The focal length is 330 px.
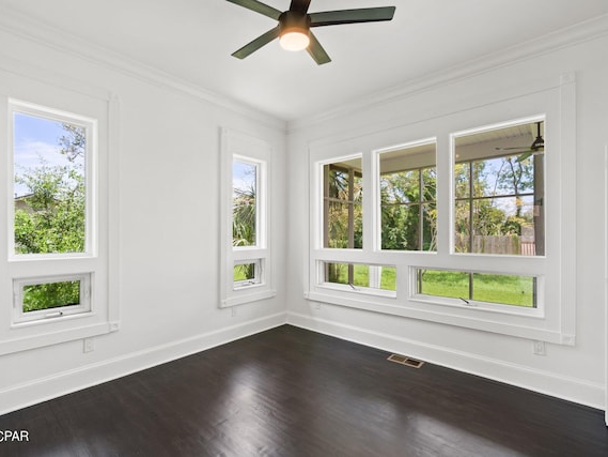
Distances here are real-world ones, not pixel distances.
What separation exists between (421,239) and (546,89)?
5.72 feet

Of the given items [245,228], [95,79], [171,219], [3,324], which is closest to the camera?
[3,324]

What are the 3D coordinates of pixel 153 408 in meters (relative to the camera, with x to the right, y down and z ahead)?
(-1.17, 1.39, 2.52)

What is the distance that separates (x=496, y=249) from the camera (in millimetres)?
3259

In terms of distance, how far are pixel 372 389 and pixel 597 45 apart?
3344 millimetres

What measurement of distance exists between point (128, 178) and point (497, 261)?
3615mm

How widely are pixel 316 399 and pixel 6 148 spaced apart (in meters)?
3.14

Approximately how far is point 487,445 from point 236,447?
1.61 meters

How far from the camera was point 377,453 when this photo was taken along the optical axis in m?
2.07

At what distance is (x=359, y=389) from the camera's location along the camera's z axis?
290cm

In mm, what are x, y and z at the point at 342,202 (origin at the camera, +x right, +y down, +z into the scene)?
(517, -349, 4511)

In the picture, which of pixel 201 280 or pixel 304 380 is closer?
pixel 304 380

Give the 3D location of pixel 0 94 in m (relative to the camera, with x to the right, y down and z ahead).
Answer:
(-2.29, -1.01, 2.41)

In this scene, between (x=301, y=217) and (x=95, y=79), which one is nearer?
(x=95, y=79)

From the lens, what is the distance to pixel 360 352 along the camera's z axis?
377 cm

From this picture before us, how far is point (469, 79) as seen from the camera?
3.32 meters

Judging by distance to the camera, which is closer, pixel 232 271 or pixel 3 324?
pixel 3 324

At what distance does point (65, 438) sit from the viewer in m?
2.14

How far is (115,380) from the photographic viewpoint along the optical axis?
9.75ft

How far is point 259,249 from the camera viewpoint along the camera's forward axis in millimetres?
4517

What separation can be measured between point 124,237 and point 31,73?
150 cm

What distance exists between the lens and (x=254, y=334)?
172 inches

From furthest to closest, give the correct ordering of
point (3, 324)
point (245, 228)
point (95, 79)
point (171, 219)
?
point (245, 228), point (171, 219), point (95, 79), point (3, 324)
